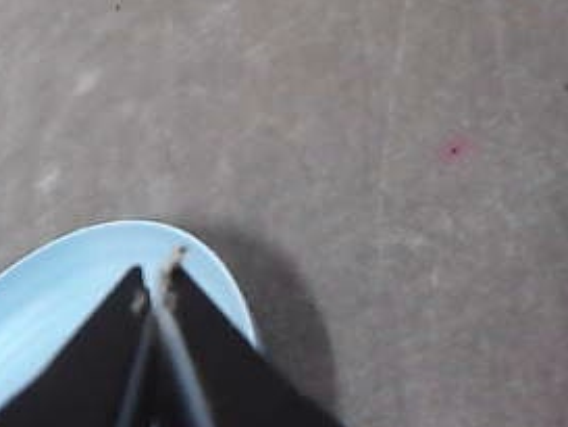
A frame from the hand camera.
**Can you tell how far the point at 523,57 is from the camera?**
11.6 in

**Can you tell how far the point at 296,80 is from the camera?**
14.2 in

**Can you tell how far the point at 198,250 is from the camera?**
11.7 in

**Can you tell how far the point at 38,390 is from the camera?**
3.6 in

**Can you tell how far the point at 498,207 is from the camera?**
10.6 in

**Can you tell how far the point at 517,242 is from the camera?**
10.2 in

